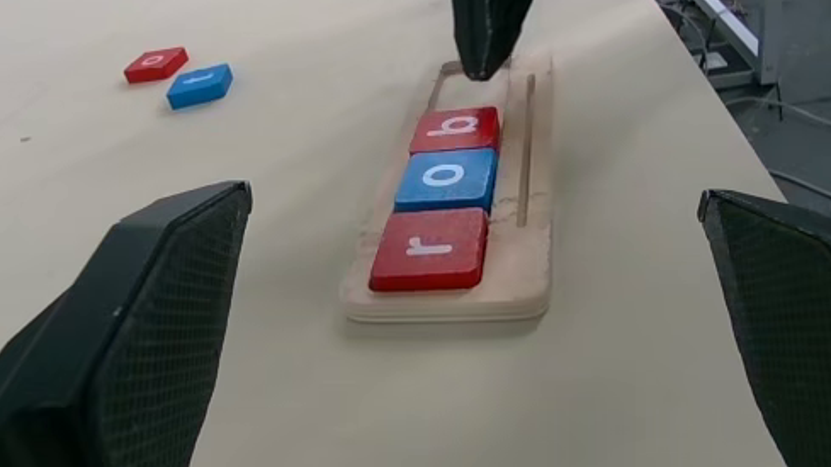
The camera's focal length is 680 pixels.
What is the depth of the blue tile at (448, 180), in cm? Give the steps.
Physical size ≈ 3.1 cm
Endpoints: (401, 180), (493, 180)
Apparent size = 493 - 401 = 92 px
Distance = focal length * physical size / apparent size = 680 * 3.1 / 92 = 22.9 cm
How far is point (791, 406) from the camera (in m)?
0.078
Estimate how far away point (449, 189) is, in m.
0.216
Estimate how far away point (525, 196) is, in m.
0.216
